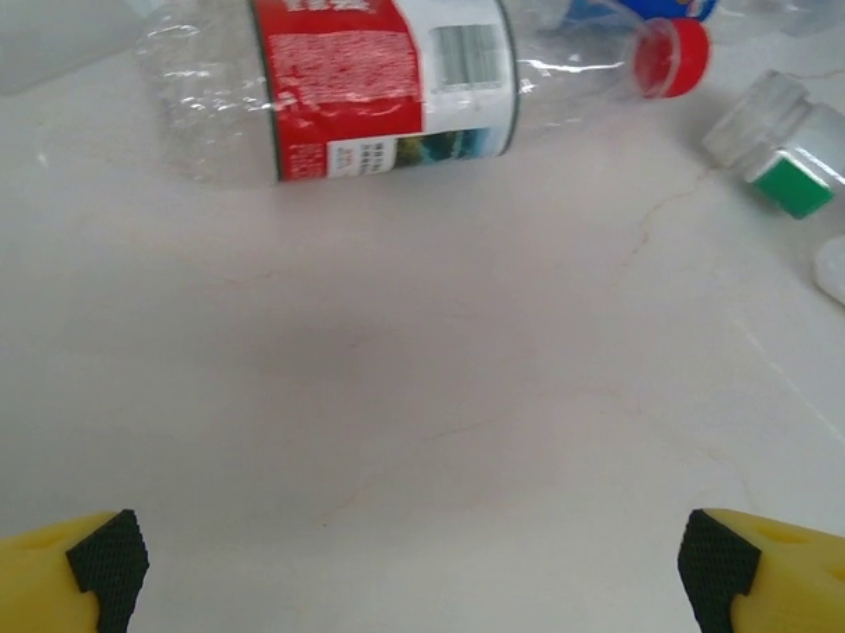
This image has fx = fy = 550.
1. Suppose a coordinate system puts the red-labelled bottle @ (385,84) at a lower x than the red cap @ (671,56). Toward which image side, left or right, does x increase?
right
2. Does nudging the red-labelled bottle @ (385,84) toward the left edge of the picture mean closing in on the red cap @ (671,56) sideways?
no
